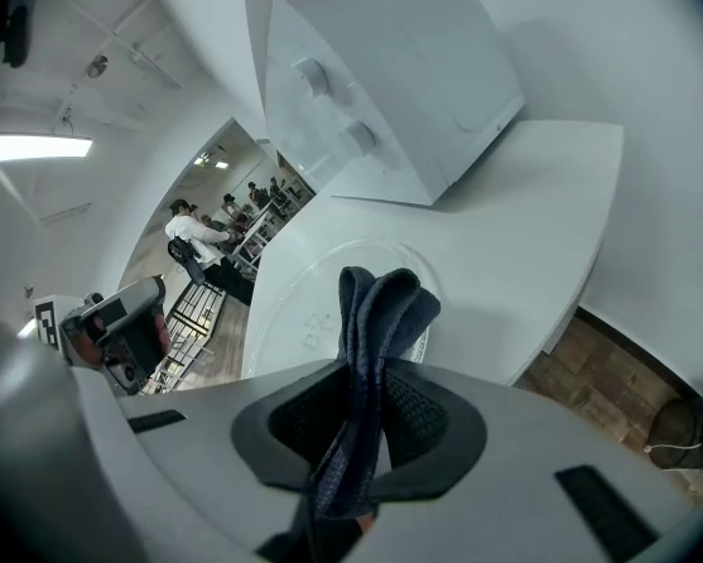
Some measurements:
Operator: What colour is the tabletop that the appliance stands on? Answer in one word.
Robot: White
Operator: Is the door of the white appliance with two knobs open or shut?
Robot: Shut
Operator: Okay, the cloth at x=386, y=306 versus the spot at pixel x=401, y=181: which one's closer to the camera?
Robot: The cloth at x=386, y=306
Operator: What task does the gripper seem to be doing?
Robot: Wiping a glass plate with a cloth
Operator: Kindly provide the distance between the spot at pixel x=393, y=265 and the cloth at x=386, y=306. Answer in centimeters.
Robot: 10.8 centimetres
